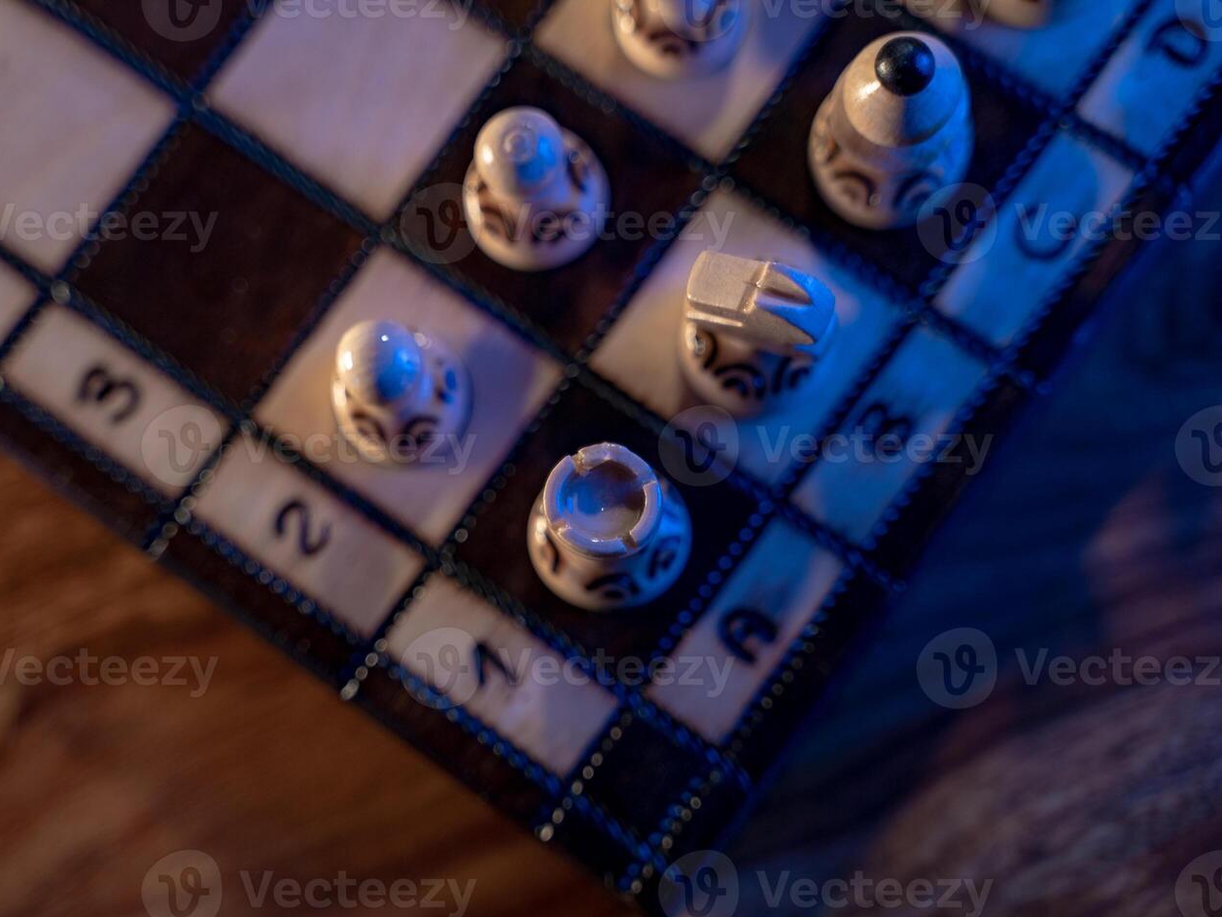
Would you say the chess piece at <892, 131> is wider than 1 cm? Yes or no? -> Yes
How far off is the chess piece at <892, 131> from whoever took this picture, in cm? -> 21.0 cm
